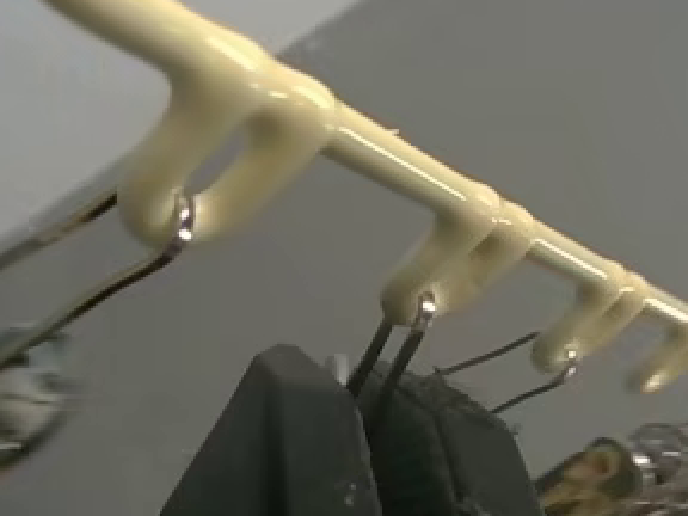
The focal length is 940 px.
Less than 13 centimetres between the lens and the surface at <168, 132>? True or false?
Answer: true
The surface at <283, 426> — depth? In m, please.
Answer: 0.072 metres
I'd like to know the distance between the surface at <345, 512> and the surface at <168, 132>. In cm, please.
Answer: 5.1 centimetres
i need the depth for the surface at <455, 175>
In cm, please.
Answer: 11.8 centimetres
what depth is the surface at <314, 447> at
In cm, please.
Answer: 7.1 centimetres
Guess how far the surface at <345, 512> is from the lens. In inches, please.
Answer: 2.6 inches
